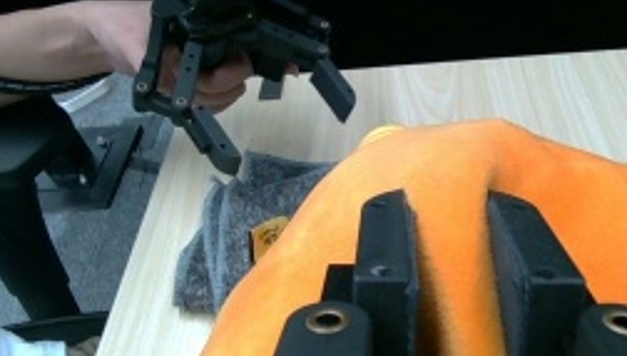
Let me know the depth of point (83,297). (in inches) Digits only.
49.8
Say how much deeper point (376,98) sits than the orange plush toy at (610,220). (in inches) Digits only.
14.8
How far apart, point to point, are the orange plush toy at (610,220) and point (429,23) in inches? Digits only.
39.5
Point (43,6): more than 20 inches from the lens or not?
yes
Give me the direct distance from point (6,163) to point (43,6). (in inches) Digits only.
41.0
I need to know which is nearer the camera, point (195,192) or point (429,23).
point (195,192)
